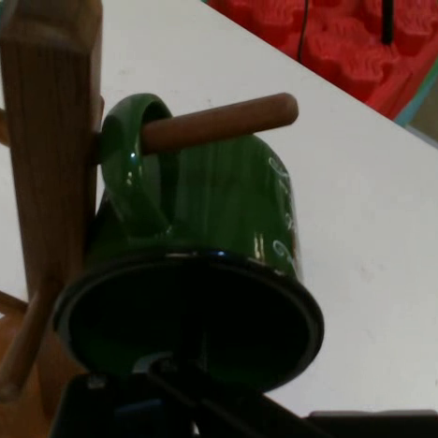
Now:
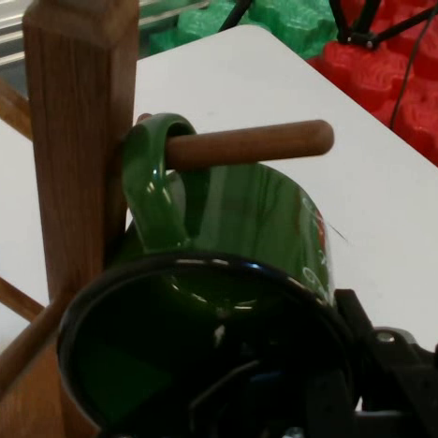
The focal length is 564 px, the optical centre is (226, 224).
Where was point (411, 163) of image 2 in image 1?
[324, 93]
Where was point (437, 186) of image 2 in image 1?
[351, 112]
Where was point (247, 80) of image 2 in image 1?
[152, 33]
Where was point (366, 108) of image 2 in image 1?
[272, 44]
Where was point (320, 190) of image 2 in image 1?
hidden
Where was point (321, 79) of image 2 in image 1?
[225, 21]
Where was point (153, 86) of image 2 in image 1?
hidden
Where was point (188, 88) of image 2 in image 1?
hidden
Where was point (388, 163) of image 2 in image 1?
[303, 97]
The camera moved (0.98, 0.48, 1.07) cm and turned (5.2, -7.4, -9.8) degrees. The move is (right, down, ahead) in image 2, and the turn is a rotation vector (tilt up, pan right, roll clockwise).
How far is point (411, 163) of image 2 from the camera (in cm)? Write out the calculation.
In image 1: (324, 93)
Lens distortion: small
Corrected for the turn = (324, 93) rotated by (-5.2, 7.4, 9.8) degrees = (416, 167)
Shift in x = 416 - 411 = 5 px, too small to triangulate
Depth by eye ~ 61.9 cm
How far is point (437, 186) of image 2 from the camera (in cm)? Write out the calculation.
In image 1: (351, 112)
Lens distortion: small
Corrected for the turn = (351, 112) rotated by (-5.2, 7.4, 9.8) degrees = (441, 191)
Shift in y = 191 - 186 = 5 px, too small to triangulate
Depth by eye ~ 60.3 cm
